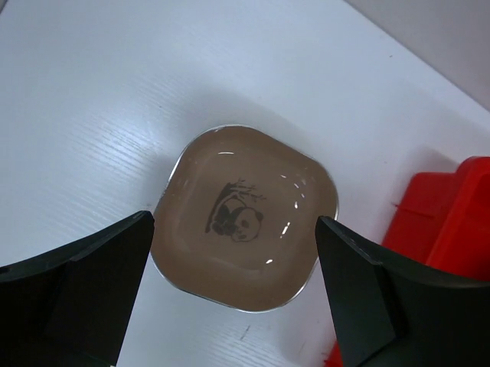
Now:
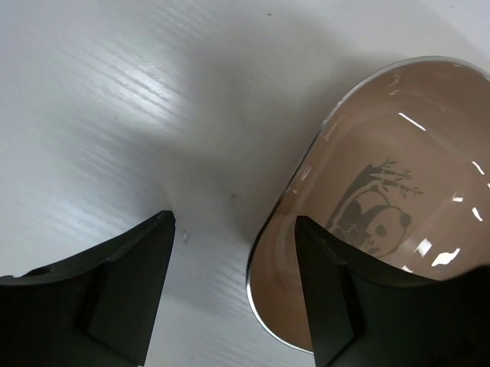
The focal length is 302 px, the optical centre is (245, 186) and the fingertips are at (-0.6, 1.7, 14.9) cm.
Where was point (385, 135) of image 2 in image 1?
[232, 165]
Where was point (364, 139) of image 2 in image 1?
[220, 167]
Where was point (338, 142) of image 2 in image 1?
[202, 168]
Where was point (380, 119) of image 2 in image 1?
[223, 156]
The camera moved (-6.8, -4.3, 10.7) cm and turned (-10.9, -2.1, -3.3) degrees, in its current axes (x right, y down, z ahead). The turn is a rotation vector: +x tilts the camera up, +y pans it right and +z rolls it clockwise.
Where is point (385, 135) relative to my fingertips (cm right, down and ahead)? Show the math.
In image 1: (232, 165)
Lens distortion: small
Without the rotation = (232, 165) rotated by (10.9, 2.1, 3.3) degrees = (246, 105)
Parallax in x = 246 - 385 = -139 px
Pixels from centre = 246 - 245 = 1 px
Depth = (focal length × move right - pixels from centre × move ahead) / parallax = (302 × (-6.8) - 1 × 10.7) / (-139) = (-2053.6 - 10.7) / (-139) = -2064.3 / (-139) = 14.9 cm
Right of the camera = (x - centre x) × depth / focal length = (385 - 245) × 14.9 / 302 = 6.9 cm
Down from the camera = (y - centre y) × depth / focal length = (135 - 186) × 14.9 / 302 = -2.5 cm
From the fingertips = (right, down, depth) - fingertips = (6.9, -2.5, 14.9) - (-0.6, 1.7, 14.9) = (7.5, -4.2, 0.0) cm
Is that point where the fingertips would close? no
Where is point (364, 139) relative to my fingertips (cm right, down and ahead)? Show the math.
In image 1: (220, 167)
Lens distortion: small
Without the rotation = (220, 167) rotated by (10.9, 2.1, 3.3) degrees = (233, 107)
Parallax in x = 233 - 364 = -131 px
Pixels from centre = 233 - 245 = -12 px
Depth = (focal length × move right - pixels from centre × move ahead) / parallax = (302 × (-6.8) - (-12) × 10.7) / (-131) = (-2053.6 - (-128.4)) / (-131) = -1925.2 / (-131) = 14.7 cm
Right of the camera = (x - centre x) × depth / focal length = (364 - 245) × 14.7 / 302 = 5.8 cm
Down from the camera = (y - centre y) × depth / focal length = (139 - 186) × 14.7 / 302 = -2.3 cm
From the fingertips = (right, down, depth) - fingertips = (5.8, -2.3, 14.7) - (-0.6, 1.7, 14.9) = (6.4, -4.0, -0.2) cm
Is that point where the fingertips would close? no
